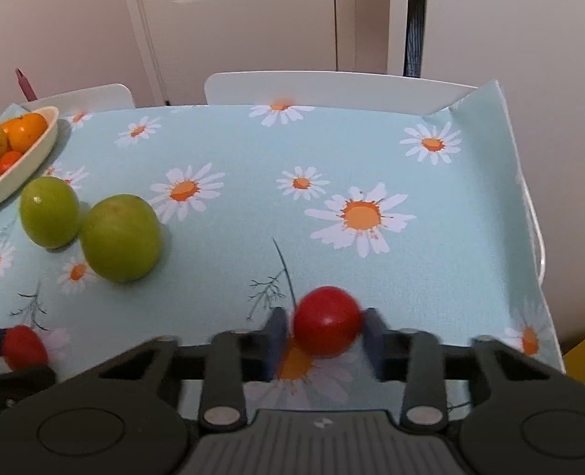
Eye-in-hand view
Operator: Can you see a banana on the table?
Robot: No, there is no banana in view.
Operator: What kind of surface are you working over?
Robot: It is a table covered with a light blue cloth patterned with flowers.
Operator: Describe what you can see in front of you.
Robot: Your black gripper is over a table with a flowery cloth, where a round red fruit sits near the gripper, with green fruits and a bowl of orange fruits off to the left.
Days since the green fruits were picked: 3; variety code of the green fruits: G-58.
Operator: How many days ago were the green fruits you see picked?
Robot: The green fruits were picked 3 days ago.
Operator: What is the distance between the camera and the spot at pixel (482, 137)?
Robot: About 22.0 cm
Operator: Could you work out the distance between the spot at pixel (462, 185) and the rounder red fruit @ (328, 327)?
Robot: About 16.0 cm
